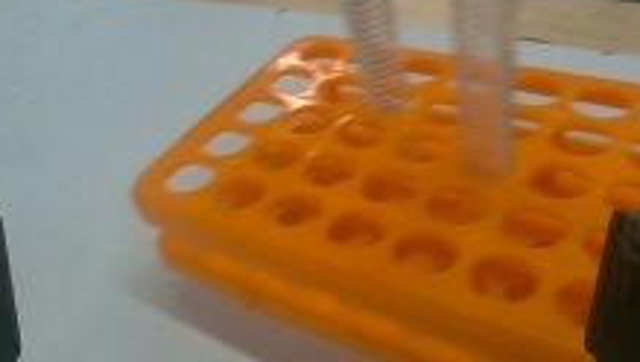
(1) how far behind the spot at pixel column 466, row 39, depth-wise, is the spot at pixel column 150, row 220? Roughly is fine.
Solution: roughly 0.05 m
(2) Could you estimate how far the spot at pixel column 539, row 235 is from the camera? Roughly is fine.
Solution: roughly 0.19 m
(3) Pick the farther one: the spot at pixel column 258, row 10 or the spot at pixel column 340, row 226.
Solution: the spot at pixel column 258, row 10
(4) Estimate the camera's range to the spot at pixel column 583, row 138. Roughly is fine.
Solution: roughly 0.22 m
